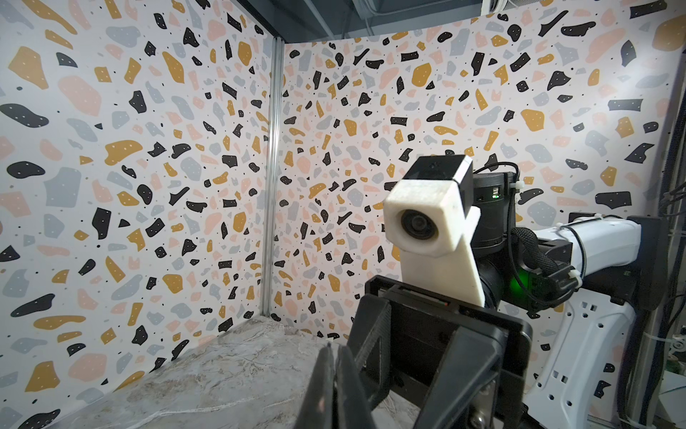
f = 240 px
<question>What's the z-distance of the spot at pixel [218, 297] from the camera (centimetres)? Answer in a sentence.</question>
<answer>The estimated depth of the spot at pixel [218, 297] from the camera is 76.5 centimetres.</answer>
<question>Quick one: depth of the spot at pixel [205, 99] (centimetres)? Answer in a sentence.</question>
<answer>The spot at pixel [205, 99] sits 66.6 centimetres from the camera.</answer>
<question>Determine whether the spot at pixel [507, 219] is positioned at a distance of less than 8.7 centimetres from the camera.</question>
<answer>Nope.</answer>
<question>Of the spot at pixel [100, 335] and the spot at pixel [279, 292], which lies nearer to the camera? Answer in a sentence.</question>
<answer>Between the spot at pixel [100, 335] and the spot at pixel [279, 292], the one that comes first in depth is the spot at pixel [100, 335].</answer>
<question>How much distance separates the camera from the spot at pixel [460, 49] (centimetres)? Answer in a sentence.</question>
<answer>From the lens, the spot at pixel [460, 49] is about 68.0 centimetres away.</answer>
<question>Any idea how far the spot at pixel [100, 335] is from the spot at pixel [218, 297] (centimetres)? Answer in a sentence.</question>
<answer>The distance from the spot at pixel [100, 335] to the spot at pixel [218, 297] is 28.6 centimetres.</answer>
<question>Camera-to-spot at pixel [600, 151] range (centimetres)? Answer in a sentence.</question>
<answer>The photo places the spot at pixel [600, 151] at a depth of 55.4 centimetres.</answer>
<question>What is the distance between the spot at pixel [279, 292] and the spot at pixel [600, 151], measured point to point (centimetres)? Answer in a sentence.</question>
<answer>Measured point to point, the spot at pixel [279, 292] and the spot at pixel [600, 151] are 100.4 centimetres apart.</answer>
